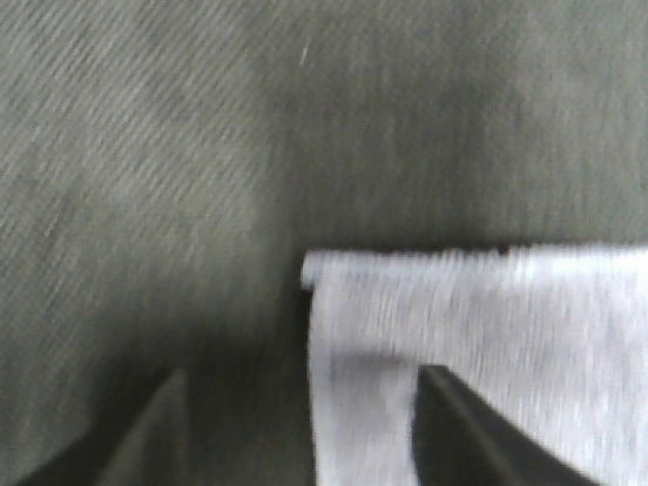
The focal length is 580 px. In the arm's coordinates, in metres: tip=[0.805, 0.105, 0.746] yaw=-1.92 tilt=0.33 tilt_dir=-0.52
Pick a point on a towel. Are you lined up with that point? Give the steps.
Towel: at (557, 333)
Where the gripper would land: (293, 392)
Error right in the picture ≈ 0.061 m
Error up in the picture ≈ 0.015 m
Picture right, in the arm's axes = (cos(yaw), sin(yaw)) = (cos(-1.92), sin(-1.92)) = (-0.342, -0.940)
Picture up, in the arm's axes = (-sin(yaw), cos(yaw)) = (0.940, -0.342)
Move = error right × picture right + error up × picture up = 0.061 × (-0.342, -0.940) + 0.015 × (0.940, -0.342) = (-0.007, -0.062) m
Goal = tip + move = (0.805, 0.105) + (-0.007, -0.062) = (0.798, 0.043) m
Distance to move = √((-0.007)² + (-0.062)²) = 0.062 m
Lined up (within 0.02 m)? 0.062 ≥ 0.02, so no
